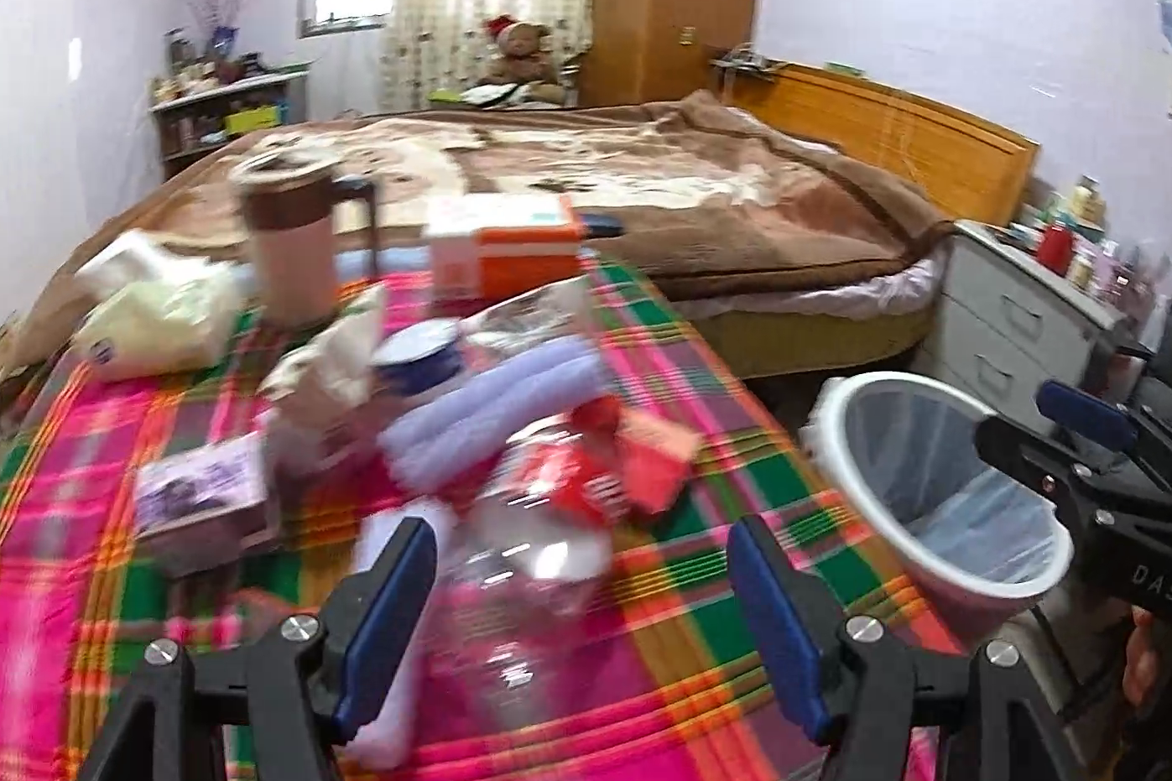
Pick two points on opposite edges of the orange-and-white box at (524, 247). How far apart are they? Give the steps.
True span ≈ 12.3 cm
Edges: (428, 247), (580, 247)
Span in the image = 580 - 428 = 152 px
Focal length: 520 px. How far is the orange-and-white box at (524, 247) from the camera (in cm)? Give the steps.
Depth = focal length × true span / span in the image = 520 × 12.3 / 152 = 42.1 cm
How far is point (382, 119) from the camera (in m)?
1.526
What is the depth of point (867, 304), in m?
0.830
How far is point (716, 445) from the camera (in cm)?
30.7
